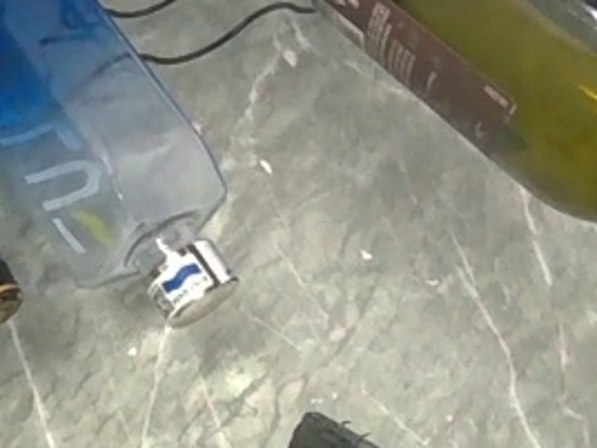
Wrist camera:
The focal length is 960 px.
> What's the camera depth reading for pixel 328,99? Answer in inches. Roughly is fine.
21 inches.
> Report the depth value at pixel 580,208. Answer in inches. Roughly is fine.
12 inches.
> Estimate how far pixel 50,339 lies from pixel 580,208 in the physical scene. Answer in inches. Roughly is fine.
9 inches.
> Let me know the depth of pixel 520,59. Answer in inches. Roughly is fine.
11 inches.
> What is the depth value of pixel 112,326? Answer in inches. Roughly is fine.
17 inches.
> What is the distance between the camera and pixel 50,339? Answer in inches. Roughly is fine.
16 inches.
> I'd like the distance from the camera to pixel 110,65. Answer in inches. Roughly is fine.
16 inches.
